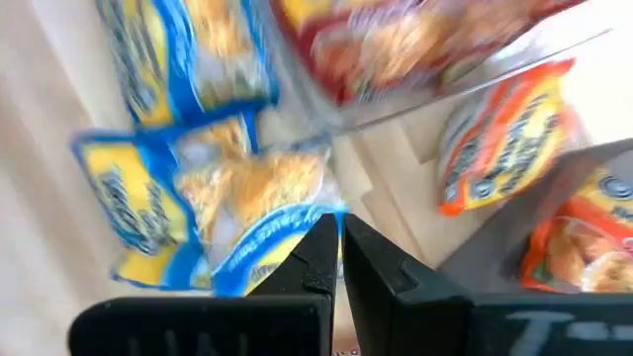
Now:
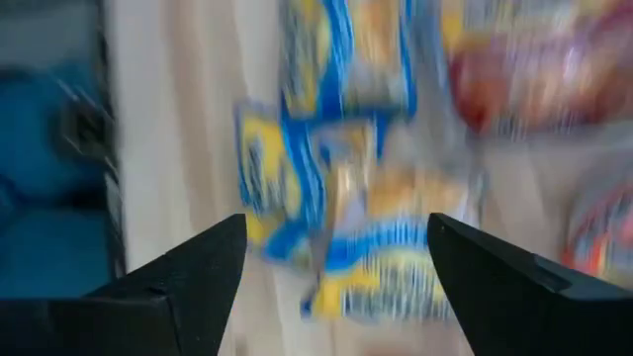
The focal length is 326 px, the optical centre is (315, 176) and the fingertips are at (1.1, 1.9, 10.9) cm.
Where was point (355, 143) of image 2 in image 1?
[225, 142]
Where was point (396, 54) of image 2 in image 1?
[244, 39]
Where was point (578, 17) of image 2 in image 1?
out of view
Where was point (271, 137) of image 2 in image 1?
[129, 164]
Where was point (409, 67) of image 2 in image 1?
[262, 49]
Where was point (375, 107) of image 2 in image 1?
[236, 99]
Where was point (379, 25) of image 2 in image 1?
[220, 11]
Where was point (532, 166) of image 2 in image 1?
[399, 120]
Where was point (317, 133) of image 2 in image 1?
[182, 142]
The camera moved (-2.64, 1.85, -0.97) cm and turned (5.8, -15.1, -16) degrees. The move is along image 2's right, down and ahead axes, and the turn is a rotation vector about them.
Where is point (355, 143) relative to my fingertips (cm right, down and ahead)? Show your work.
Same point in image 1: (225, 142)
Lens distortion: small
Corrected for the turn = (225, 142) rotated by (-5.8, 15.1, 16) degrees = (320, 165)
Shift in x = 320 - 355 = -35 px
Pixels from centre = 320 - 315 = 5 px
Depth = (focal length * move right - pixels from centre * move ahead) / shift = (326 * (-2.64) - 5 * (-0.97)) / (-35) = (-860.64 - (-4.85)) / (-35) = -855.79 / (-35) = 24.5 cm
Right of the camera = (x - centre x) * depth / focal length = (355 - 315) * 24.5 / 326 = 3.0 cm
Down from the camera = (y - centre y) * depth / focal length = (143 - 176) * 24.5 / 326 = -2.5 cm
Offset = (right, down, depth) - fingertips = (3.0, -2.5, 24.5) - (1.1, 1.9, 10.9) = (1.9, -4.4, 13.6) cm
If I closed now, would that point be between the fingertips? no
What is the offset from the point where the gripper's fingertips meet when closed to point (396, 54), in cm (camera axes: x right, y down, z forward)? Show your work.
Same point in image 1: (244, 39)
Lens distortion: small
Corrected for the turn = (244, 39) rotated by (-5.8, 15.1, 16) degrees = (365, 75)
Shift in x = 365 - 396 = -31 px
Pixels from centre = 365 - 315 = 50 px
Depth = (focal length * move right - pixels from centre * move ahead) / shift = (326 * (-2.64) - 50 * (-0.97)) / (-31) = (-860.64 - (-48.5)) / (-31) = -812.14 / (-31) = 26.2 cm
Right of the camera = (x - centre x) * depth / focal length = (396 - 315) * 26.2 / 326 = 6.5 cm
Down from the camera = (y - centre y) * depth / focal length = (54 - 176) * 26.2 / 326 = -9.8 cm
Offset = (right, down, depth) - fingertips = (6.5, -9.8, 26.2) - (1.1, 1.9, 10.9) = (5.4, -11.7, 15.3) cm
If I closed now, would that point be between the fingertips? no
